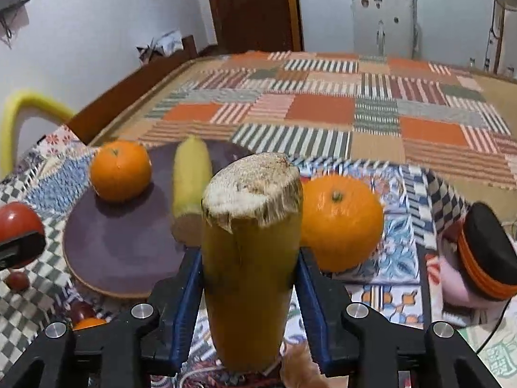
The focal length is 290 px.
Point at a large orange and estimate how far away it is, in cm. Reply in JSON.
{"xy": [343, 217], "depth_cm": 16.8}
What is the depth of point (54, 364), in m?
0.051
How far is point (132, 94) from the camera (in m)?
1.006
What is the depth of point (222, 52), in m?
2.759
